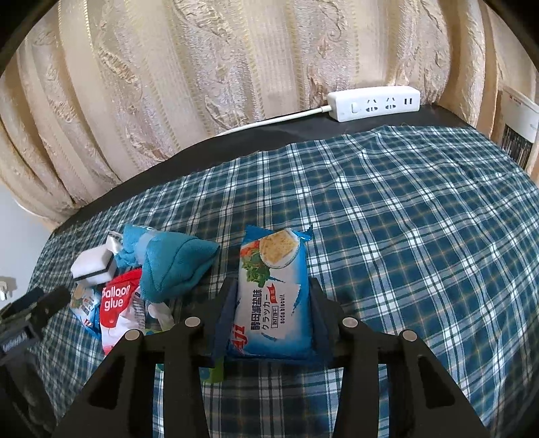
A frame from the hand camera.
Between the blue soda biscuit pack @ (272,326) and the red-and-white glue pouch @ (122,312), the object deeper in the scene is the red-and-white glue pouch.
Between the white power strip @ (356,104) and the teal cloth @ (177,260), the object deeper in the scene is the white power strip.
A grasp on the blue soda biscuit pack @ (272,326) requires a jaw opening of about 4 centimetres.
